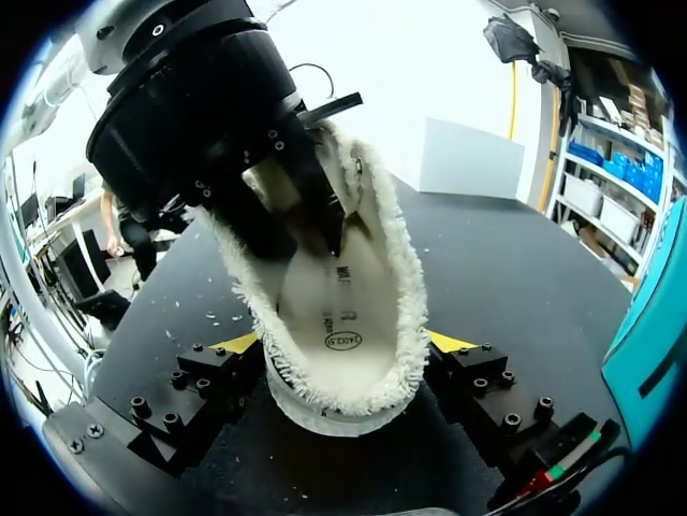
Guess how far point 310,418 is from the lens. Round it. The depth is 7 centimeters.
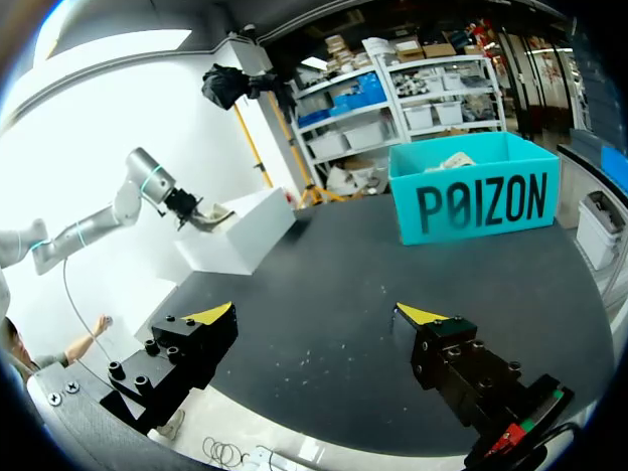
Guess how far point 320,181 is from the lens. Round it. The depth is 271 centimeters.
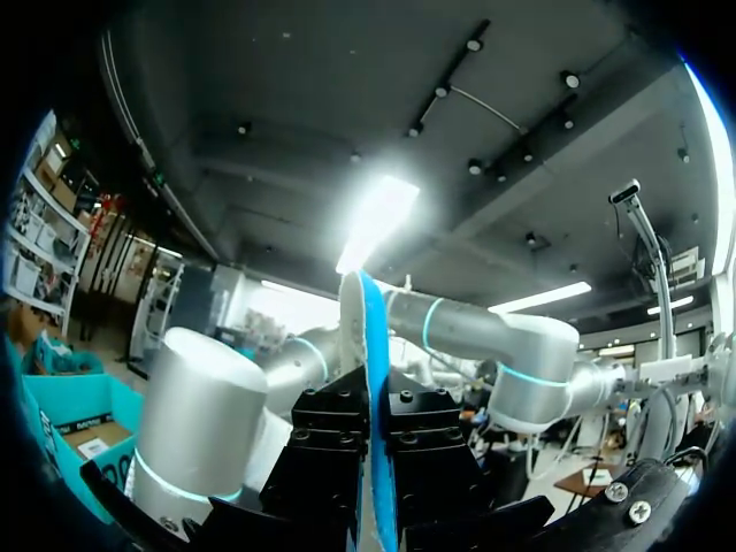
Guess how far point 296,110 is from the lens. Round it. The depth is 150 centimeters.
